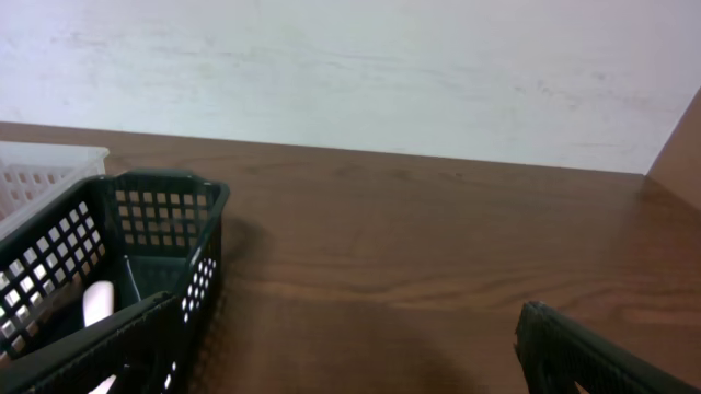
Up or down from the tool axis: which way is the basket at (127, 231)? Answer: down
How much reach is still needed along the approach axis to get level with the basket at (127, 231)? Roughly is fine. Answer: approximately 213mm
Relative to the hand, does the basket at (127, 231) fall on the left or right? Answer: left
